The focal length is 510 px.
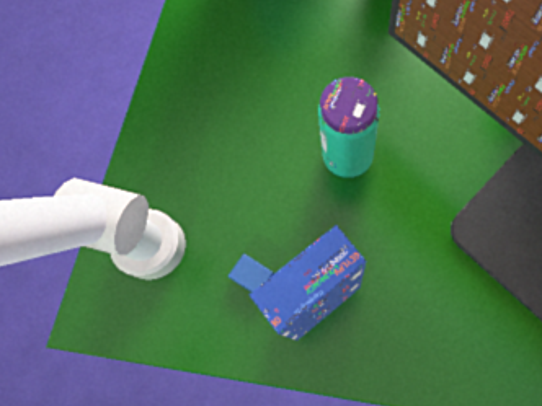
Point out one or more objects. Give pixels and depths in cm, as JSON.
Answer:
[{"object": "block", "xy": [250, 273], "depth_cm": 57.6}, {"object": "jar", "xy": [348, 126], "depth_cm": 48.1}, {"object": "box", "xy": [310, 284], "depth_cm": 41.0}]

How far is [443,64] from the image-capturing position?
1.534 ft

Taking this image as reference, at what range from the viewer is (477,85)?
447mm

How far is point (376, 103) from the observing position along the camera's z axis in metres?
0.48

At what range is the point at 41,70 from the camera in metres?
1.77

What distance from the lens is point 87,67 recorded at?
68.96 inches

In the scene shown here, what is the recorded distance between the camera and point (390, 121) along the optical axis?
624 mm

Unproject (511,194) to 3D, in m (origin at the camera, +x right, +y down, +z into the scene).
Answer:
(0.286, -0.010, 0.566)

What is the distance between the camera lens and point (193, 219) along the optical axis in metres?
0.62

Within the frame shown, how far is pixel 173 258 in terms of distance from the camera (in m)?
0.59
